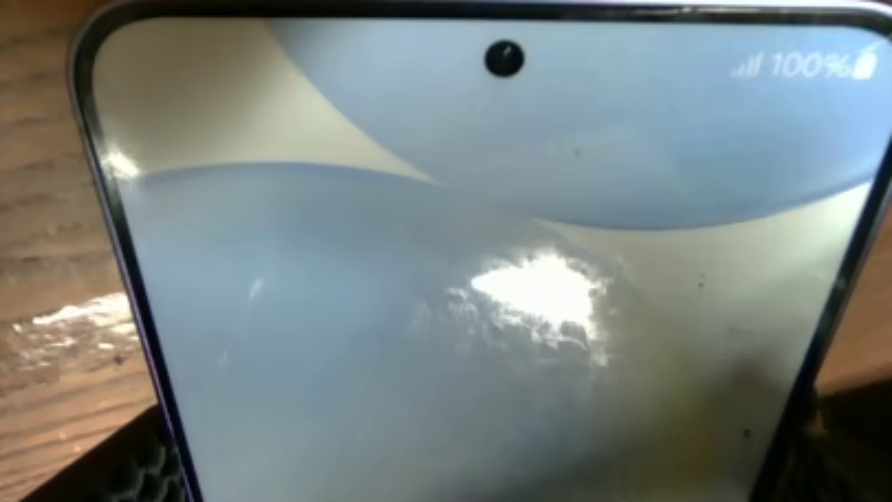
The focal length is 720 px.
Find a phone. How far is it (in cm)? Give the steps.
Pixel: (498, 194)
Edges: (126, 279), (853, 279)
Size in pixels = 853 − 126 = 727 px
Actual size ≈ 7.4 cm
Depth = focal length × actual size ÷ size in pixels = 720 × 7.4 ÷ 727 = 7.3 cm
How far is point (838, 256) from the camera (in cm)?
7.0
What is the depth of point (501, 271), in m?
0.072
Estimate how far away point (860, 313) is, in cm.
27.1
